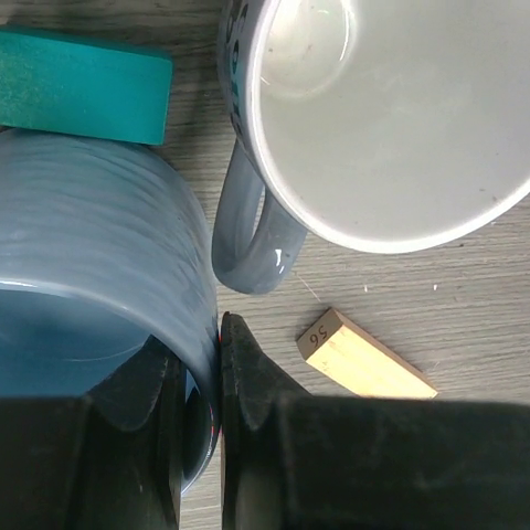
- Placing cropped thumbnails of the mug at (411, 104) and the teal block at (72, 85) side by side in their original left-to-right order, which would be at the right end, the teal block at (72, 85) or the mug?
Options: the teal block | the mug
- the mug
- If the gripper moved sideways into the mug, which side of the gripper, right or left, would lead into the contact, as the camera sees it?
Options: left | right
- right
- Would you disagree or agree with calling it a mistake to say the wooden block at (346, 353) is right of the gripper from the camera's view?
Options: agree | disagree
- disagree
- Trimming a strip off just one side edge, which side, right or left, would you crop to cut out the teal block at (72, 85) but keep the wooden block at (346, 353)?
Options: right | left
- left
